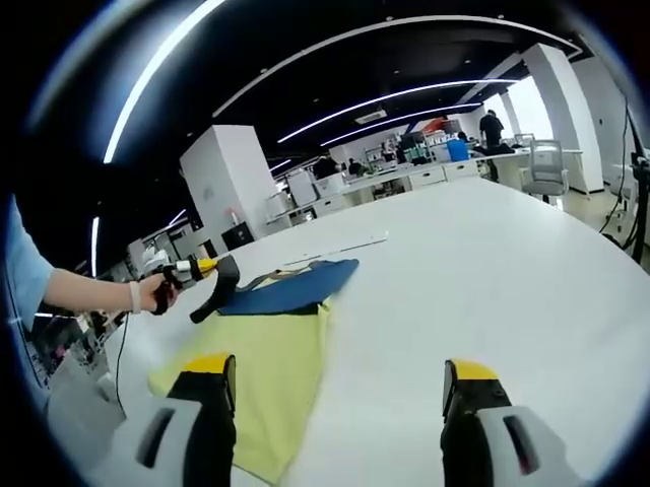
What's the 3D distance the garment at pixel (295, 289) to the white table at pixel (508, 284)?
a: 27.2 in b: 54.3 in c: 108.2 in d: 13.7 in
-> d
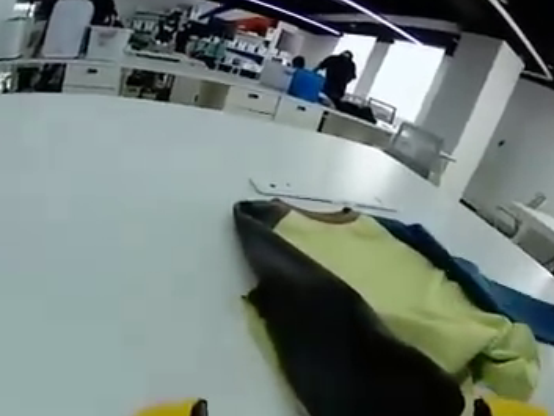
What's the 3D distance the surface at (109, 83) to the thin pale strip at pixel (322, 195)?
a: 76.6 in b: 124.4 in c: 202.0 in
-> a
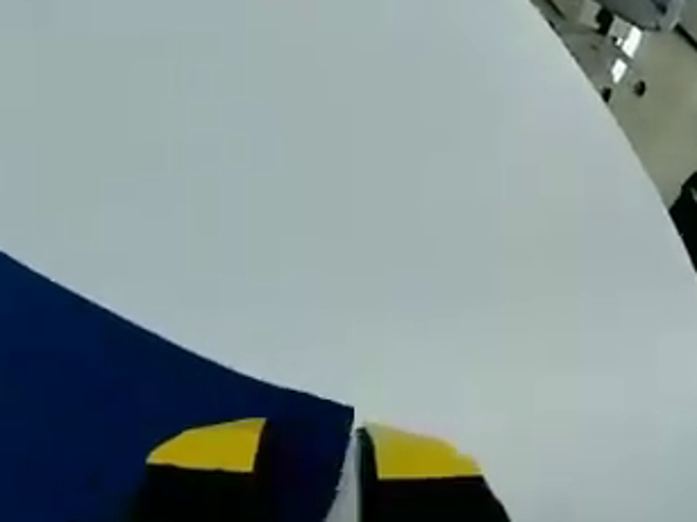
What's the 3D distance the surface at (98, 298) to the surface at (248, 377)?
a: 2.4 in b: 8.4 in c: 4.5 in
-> a
